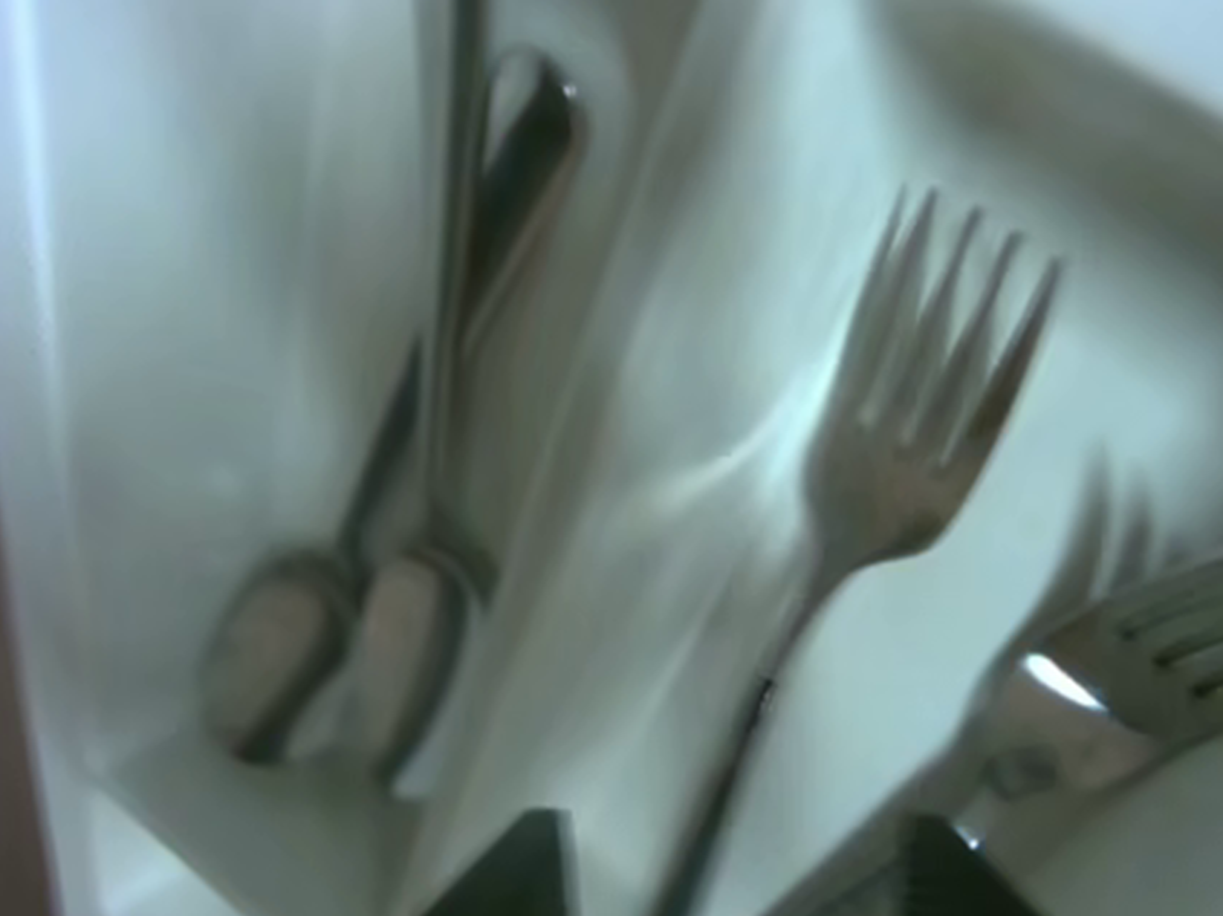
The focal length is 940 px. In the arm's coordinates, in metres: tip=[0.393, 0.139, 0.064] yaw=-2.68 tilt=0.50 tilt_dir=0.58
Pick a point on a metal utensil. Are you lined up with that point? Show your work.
Metal utensil: at (920, 400)
Going straight down, the gripper lands at: (931, 556)
Error right in the picture ≈ -0.004 m
Error up in the picture ≈ 0.025 m
Picture right, in the arm's axes = (cos(yaw), sin(yaw)) = (cos(-2.68), sin(-2.68)) = (-0.895, -0.445)
Picture up, in the arm's axes = (-sin(yaw), cos(yaw)) = (0.445, -0.895)
Move = error right × picture right + error up × picture up = -0.004 × (-0.895, -0.445) + 0.025 × (0.445, -0.895) = (0.015, -0.021) m
Goal = tip + move = (0.393, 0.139) + (0.015, -0.021) = (0.408, 0.118) m
Distance to move = √(0.015² + (-0.021)²) = 0.026 m
Lined up (within 0.02 m)? 0.026 ≥ 0.02, so no
